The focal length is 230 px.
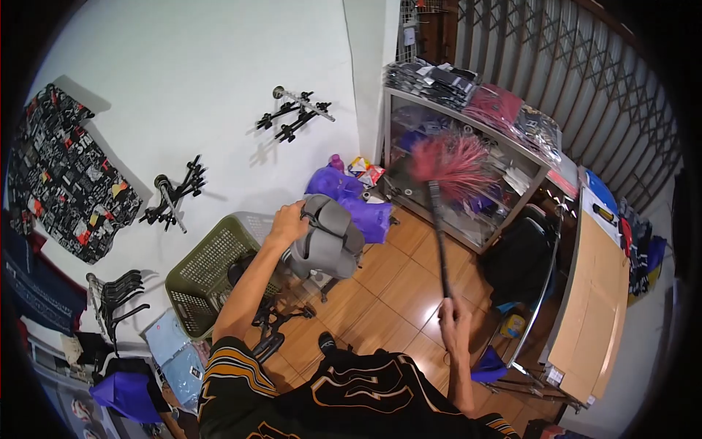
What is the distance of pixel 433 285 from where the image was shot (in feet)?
5.044

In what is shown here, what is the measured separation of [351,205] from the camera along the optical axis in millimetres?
1213

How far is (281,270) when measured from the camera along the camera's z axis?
171.2 cm

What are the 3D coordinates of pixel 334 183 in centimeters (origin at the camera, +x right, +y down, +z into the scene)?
(-7.0, -23.9, 126.8)

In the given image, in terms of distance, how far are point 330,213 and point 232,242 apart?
0.804 metres

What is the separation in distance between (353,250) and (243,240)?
74.2 cm

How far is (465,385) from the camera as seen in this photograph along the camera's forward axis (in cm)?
33.6

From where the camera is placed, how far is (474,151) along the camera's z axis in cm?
41.6

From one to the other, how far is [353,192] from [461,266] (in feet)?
3.417

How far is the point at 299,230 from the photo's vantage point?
51.7cm

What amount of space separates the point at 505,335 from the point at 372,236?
121.2 centimetres

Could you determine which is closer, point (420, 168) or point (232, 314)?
point (232, 314)

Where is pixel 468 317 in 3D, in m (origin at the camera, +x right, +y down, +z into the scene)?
(0.254, 0.193, 0.391)

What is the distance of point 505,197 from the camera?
1.217 metres

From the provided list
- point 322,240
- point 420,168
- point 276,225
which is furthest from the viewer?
point 322,240

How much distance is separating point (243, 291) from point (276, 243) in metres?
0.128

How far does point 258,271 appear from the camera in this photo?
16.91 inches

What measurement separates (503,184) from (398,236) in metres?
0.921

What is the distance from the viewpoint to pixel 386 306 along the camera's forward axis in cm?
151.4

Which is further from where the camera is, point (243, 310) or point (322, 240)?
point (322, 240)

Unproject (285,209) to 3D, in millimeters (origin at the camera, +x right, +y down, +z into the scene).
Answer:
(-147, -38, 526)

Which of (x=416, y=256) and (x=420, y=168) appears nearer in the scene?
(x=420, y=168)

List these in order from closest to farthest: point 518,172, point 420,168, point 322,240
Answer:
point 420,168
point 322,240
point 518,172
